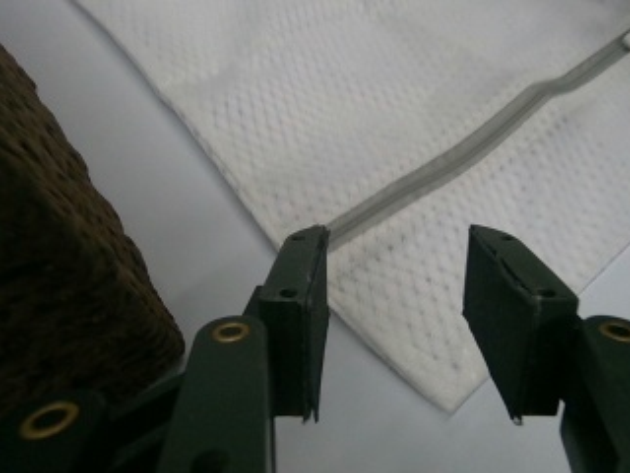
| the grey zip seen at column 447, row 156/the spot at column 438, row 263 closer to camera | The spot at column 438, row 263. |
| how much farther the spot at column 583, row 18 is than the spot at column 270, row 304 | 18 centimetres. |
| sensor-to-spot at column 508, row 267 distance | 8 centimetres. |
